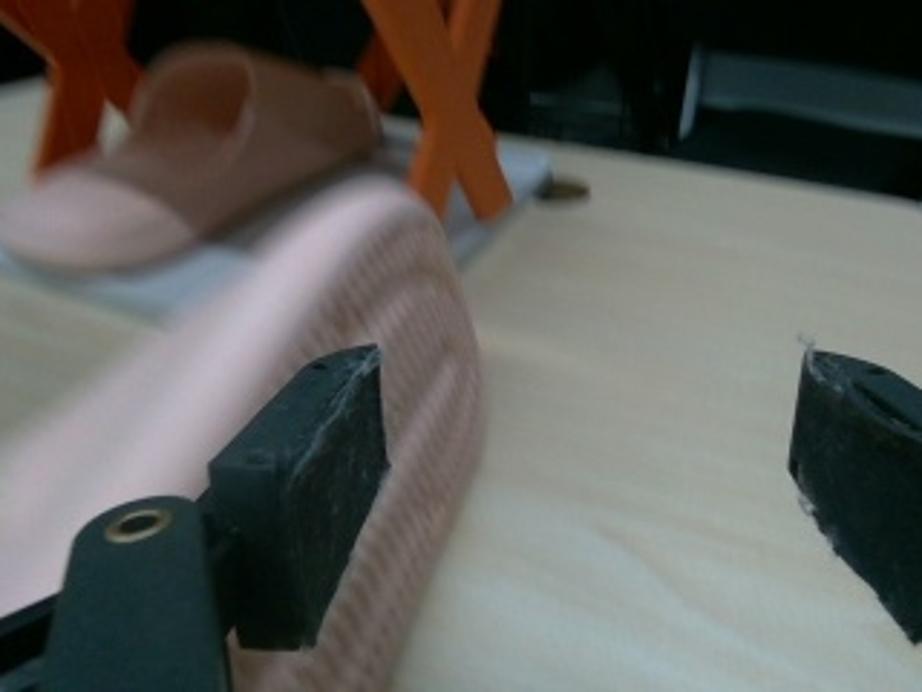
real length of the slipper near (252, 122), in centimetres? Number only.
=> 21.3
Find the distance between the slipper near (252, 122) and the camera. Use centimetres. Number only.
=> 35.0
